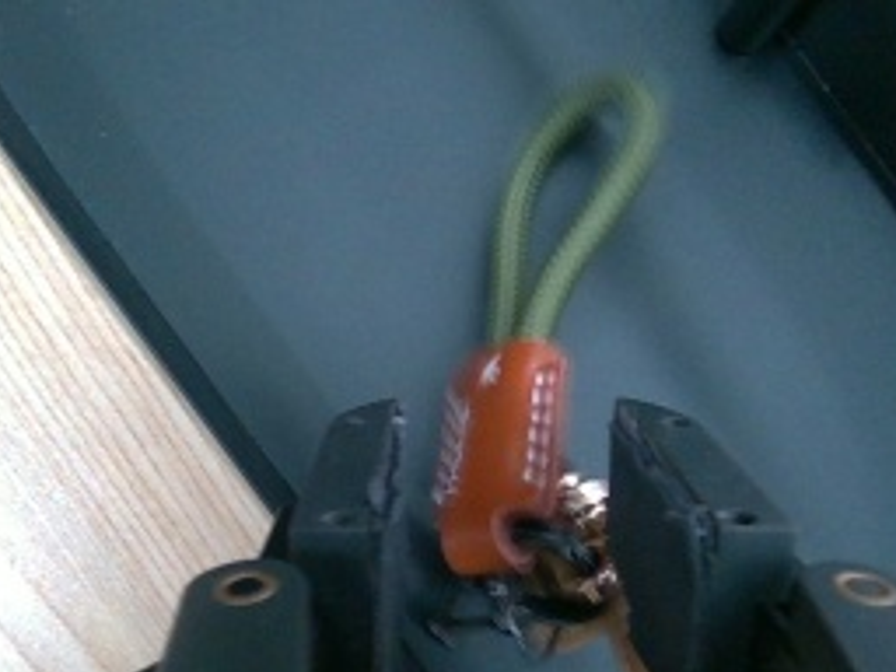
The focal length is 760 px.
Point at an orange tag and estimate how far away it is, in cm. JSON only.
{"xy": [502, 442], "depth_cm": 13.3}
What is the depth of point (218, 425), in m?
0.160
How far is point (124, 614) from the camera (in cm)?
15.7
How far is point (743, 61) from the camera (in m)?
0.172
